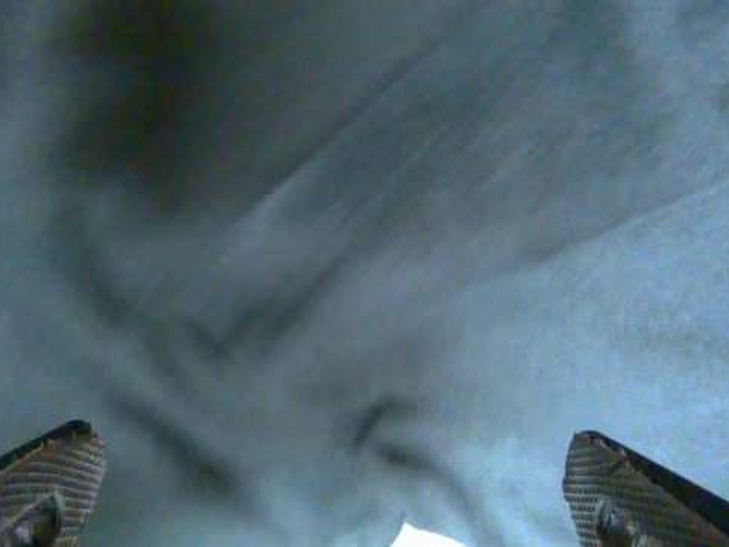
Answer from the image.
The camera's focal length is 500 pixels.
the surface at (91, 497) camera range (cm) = 9
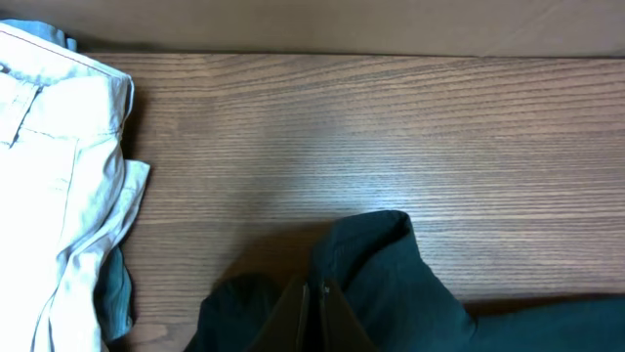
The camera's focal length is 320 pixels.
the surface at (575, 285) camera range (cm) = 29
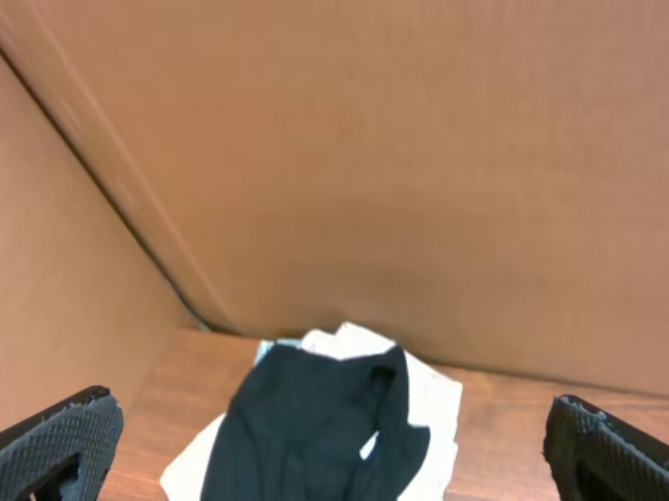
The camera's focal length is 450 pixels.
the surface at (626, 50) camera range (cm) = 26
